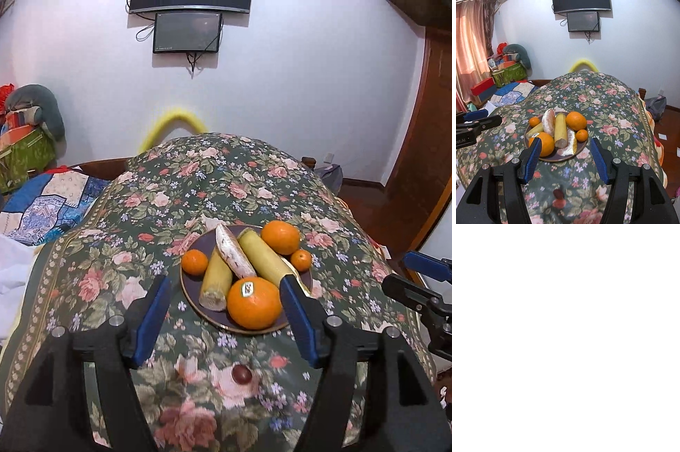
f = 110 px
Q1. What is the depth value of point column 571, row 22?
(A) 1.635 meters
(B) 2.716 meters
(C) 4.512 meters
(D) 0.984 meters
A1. D

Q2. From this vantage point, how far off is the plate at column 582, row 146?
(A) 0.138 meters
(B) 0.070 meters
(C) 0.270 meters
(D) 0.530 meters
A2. C

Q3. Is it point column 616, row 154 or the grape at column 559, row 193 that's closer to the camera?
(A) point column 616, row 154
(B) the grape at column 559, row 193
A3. B

